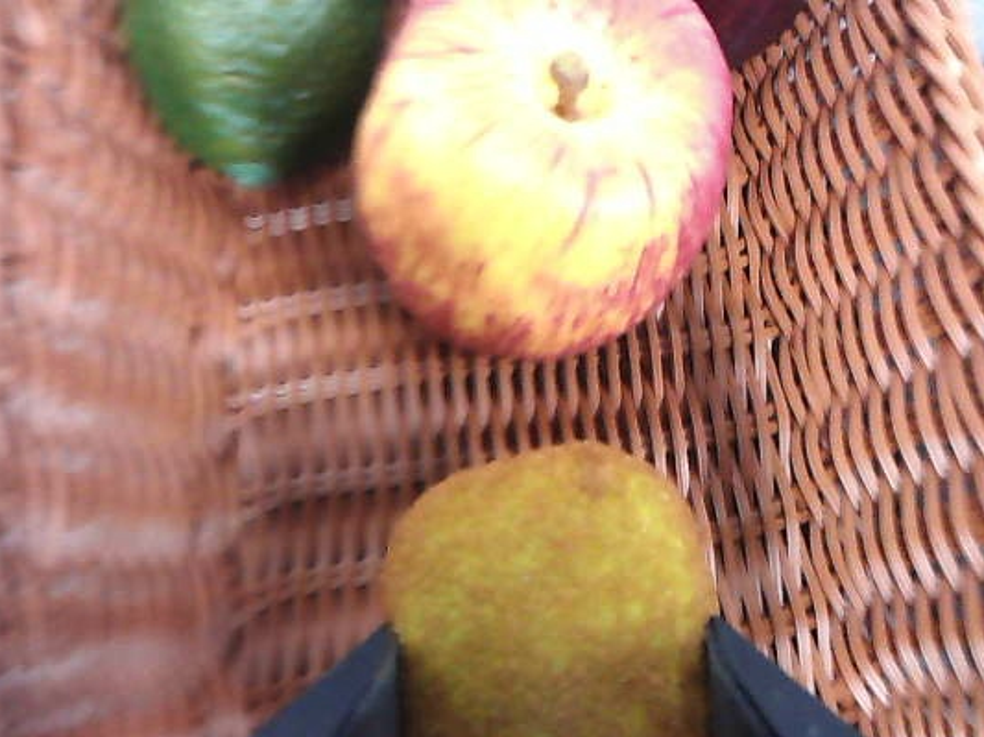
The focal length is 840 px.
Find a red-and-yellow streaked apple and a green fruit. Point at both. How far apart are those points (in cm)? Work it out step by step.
Red-and-yellow streaked apple: at (543, 167), depth ≈ 13.8 cm
Green fruit: at (250, 76), depth ≈ 16.5 cm
Offset in the image plane ≈ 6.4 cm
Depth offset = 16.5 - 13.8 = 2.7 cm
Straight-line distance = sqrt(offset in the image plane^2 + depth offset^2) = sqrt(6.4^2 + 2.7^2) = 6.9 cm
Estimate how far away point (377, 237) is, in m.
0.158
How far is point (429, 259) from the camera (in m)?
0.150
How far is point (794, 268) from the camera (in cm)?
20.1
